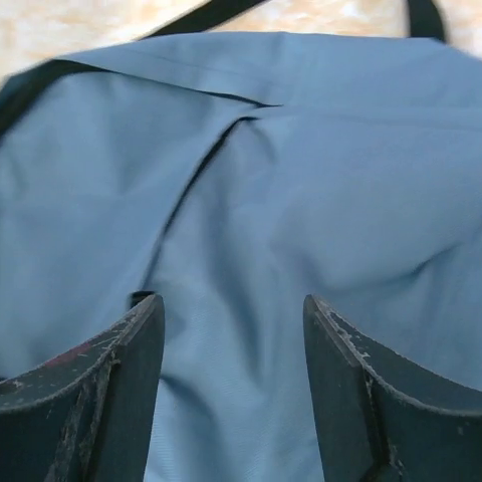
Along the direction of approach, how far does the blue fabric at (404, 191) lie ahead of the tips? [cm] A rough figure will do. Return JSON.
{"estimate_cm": 11}
